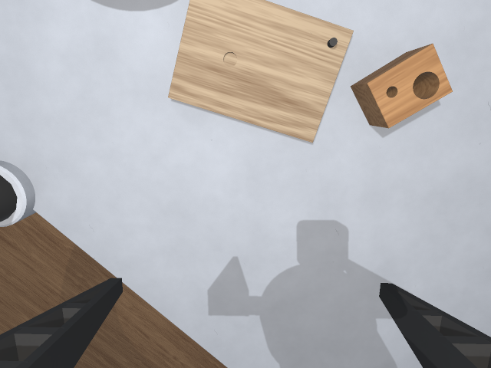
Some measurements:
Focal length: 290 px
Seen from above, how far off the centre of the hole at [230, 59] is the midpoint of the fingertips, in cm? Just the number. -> 12.1
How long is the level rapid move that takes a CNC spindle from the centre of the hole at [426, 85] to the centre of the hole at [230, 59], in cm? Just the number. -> 21.4
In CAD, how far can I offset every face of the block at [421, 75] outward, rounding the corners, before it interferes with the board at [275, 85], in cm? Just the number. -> 2.4
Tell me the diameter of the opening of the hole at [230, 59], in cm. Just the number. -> 1.6
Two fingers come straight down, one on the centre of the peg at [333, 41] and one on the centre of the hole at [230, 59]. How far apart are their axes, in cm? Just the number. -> 11.8
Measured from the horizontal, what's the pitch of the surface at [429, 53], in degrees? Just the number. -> 0
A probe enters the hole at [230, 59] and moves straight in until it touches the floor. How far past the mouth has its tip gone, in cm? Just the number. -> 0.4
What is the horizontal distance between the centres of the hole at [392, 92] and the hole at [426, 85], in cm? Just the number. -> 3.6
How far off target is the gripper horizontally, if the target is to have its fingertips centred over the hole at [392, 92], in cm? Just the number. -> 17.4
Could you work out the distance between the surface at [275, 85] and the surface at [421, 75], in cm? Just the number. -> 16.6
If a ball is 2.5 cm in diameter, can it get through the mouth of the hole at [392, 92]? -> no
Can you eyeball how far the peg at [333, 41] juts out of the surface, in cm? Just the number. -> 1.0
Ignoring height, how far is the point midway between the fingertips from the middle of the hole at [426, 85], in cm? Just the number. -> 20.9
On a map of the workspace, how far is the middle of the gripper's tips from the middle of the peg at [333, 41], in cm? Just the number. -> 16.6
